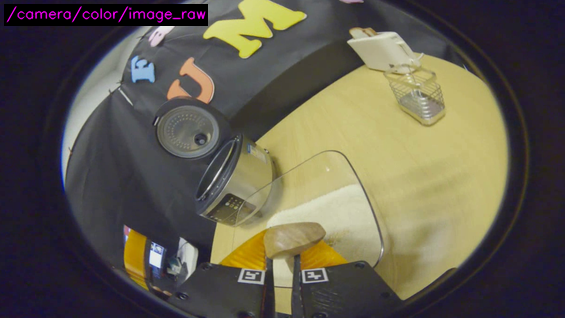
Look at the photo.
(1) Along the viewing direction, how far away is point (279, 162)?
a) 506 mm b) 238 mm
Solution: a
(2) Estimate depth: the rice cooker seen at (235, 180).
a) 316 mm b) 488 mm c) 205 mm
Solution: a
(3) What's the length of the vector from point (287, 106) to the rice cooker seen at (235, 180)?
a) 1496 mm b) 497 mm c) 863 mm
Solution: b
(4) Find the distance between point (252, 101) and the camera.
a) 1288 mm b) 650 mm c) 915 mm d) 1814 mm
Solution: b
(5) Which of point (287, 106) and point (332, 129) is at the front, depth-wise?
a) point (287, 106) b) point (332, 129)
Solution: b
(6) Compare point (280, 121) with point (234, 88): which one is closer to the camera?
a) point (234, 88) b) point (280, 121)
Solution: a
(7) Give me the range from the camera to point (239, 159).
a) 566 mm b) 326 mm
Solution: b
